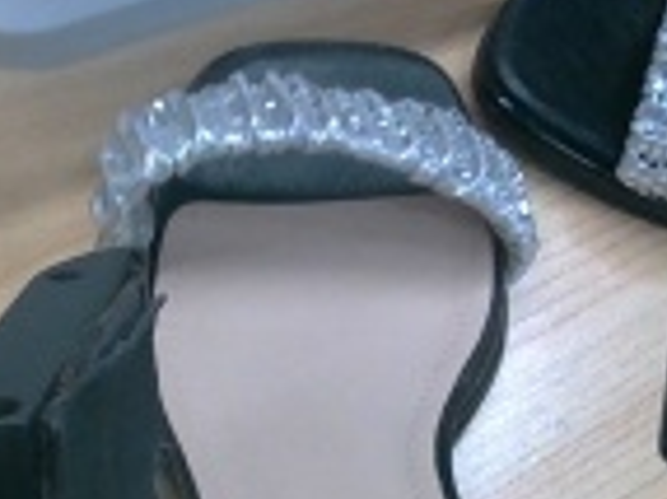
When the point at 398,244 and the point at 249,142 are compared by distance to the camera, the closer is the point at 249,142.
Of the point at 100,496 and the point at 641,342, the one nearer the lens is the point at 100,496.
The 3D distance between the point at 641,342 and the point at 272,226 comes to 0.097 metres.
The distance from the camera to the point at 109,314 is 0.096 metres.
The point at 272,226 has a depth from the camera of 0.229 metres.
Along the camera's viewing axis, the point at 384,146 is 0.209 metres out.
